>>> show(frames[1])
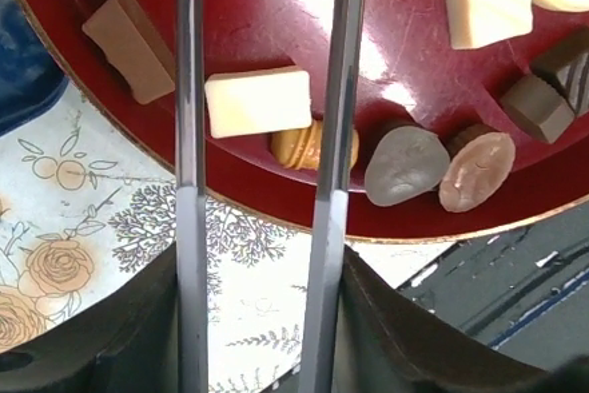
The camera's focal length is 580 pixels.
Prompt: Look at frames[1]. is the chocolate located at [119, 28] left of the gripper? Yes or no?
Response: Yes.

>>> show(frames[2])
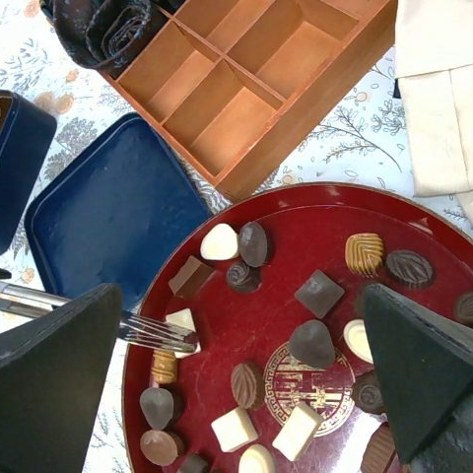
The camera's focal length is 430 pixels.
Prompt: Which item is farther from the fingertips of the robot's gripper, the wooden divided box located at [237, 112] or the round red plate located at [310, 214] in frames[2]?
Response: wooden divided box

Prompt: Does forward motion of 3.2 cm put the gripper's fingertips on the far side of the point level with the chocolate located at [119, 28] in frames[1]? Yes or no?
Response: No.

